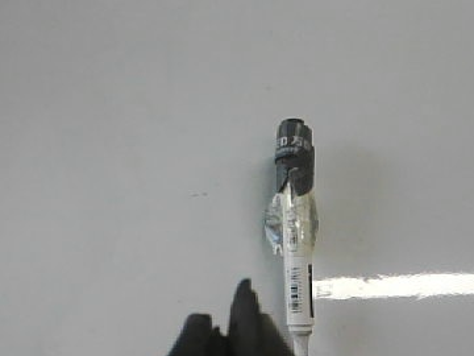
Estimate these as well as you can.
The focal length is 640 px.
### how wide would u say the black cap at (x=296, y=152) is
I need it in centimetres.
about 2.1 cm

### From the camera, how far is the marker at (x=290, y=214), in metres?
about 0.341 m

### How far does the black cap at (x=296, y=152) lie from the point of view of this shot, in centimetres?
about 34.2 cm

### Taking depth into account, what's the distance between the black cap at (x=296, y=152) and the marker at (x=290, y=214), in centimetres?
about 3.3 cm

